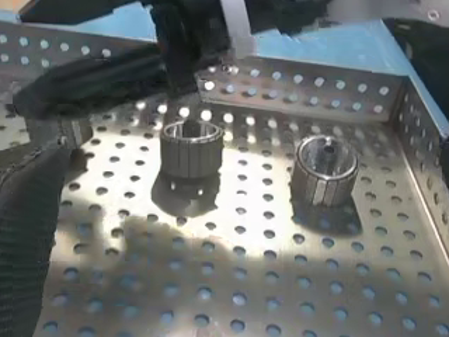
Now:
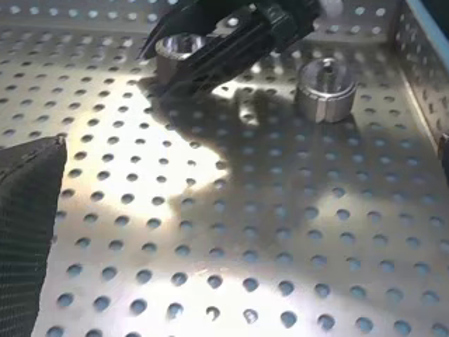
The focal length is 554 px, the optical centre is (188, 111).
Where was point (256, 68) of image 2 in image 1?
[251, 138]
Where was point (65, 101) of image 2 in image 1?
hidden
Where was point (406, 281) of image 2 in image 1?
out of view
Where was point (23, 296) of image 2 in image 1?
on the gripper
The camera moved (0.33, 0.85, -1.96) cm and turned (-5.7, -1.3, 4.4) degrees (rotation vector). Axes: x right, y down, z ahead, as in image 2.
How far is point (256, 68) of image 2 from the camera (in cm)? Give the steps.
Same point in image 1: (251, 138)
Lens distortion: small
Without the rotation = (251, 138) rotated by (5.7, 1.3, -4.4) degrees = (264, 77)
Parallax in y = 77 - 68 = 9 px, too small to triangulate
Depth ≈ 36.8 cm
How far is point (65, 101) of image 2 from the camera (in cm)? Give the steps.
Same point in image 1: hidden, so can't triangulate
Depth ≈ 33.5 cm
